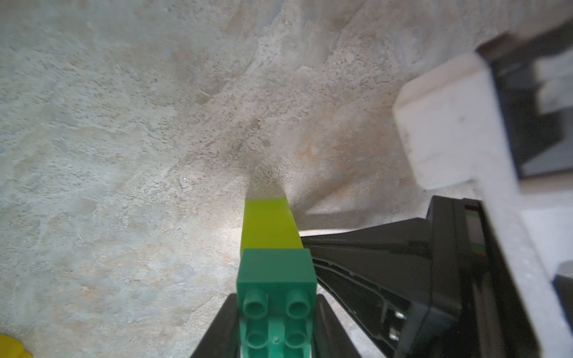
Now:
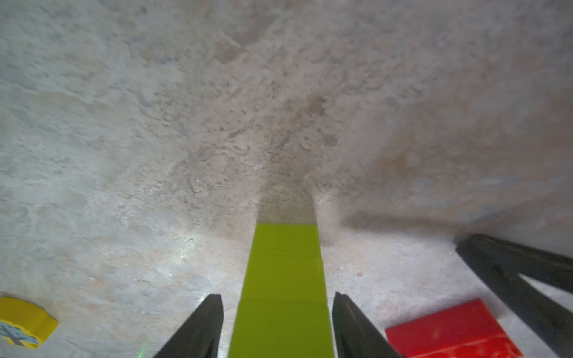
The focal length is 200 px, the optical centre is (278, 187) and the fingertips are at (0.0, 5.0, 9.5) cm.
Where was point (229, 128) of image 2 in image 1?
[205, 141]
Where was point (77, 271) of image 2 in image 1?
[71, 282]
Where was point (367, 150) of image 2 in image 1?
[288, 147]
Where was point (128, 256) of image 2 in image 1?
[124, 255]
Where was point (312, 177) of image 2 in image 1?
[259, 168]
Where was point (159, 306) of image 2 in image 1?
[147, 308]
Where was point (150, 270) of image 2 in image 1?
[142, 266]
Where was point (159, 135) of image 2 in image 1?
[159, 149]
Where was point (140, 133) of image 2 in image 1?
[146, 149]
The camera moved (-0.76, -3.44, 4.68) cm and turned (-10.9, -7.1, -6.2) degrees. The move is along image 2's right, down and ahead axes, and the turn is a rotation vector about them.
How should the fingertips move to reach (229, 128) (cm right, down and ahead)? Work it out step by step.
In image 1: (205, 141)
Lens distortion: small
Without the rotation = (205, 141) rotated by (10.9, 7.1, 6.2) degrees = (236, 94)
Shift in y = 94 - 128 = -34 px
Pixels from centre = 94 - 187 = -93 px
Depth = (focal length · move down - pixels from centre · move ahead) / shift = (200 · (-3.44) - (-93) · 4.68) / (-34) = (-688 - (-435.24)) / (-34) = -252.76 / (-34) = 7.4 cm
Right of the camera = (x - centre x) · depth / focal length = (229 - 278) · 7.4 / 200 = -1.8 cm
Down from the camera = (y - centre y) · depth / focal length = (128 - 187) · 7.4 / 200 = -2.2 cm
Offset = (right, down, depth) - fingertips = (-1.8, -2.2, 7.4) - (0.0, 5.0, 9.5) = (-1.8, -7.2, -2.1) cm
Would the fingertips close on that exact spot? no
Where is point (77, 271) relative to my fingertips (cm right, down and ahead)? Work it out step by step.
In image 1: (71, 282)
Lens distortion: small
Without the rotation = (71, 282) rotated by (10.9, 7.1, 6.2) degrees = (120, 214)
Shift in y = 214 - 271 = -57 px
Pixels from centre = 214 - 187 = 27 px
Depth = (focal length · move down - pixels from centre · move ahead) / shift = (200 · (-3.44) - 27 · 4.68) / (-57) = (-688 - 126.36) / (-57) = -814.36 / (-57) = 14.3 cm
Right of the camera ≈ -14.5 cm
Down from the camera ≈ 5.6 cm
Offset = (right, down, depth) - fingertips = (-14.5, 5.6, 14.3) - (0.0, 5.0, 9.5) = (-14.5, 0.6, 4.8) cm
Would the fingertips close on that exact spot? no
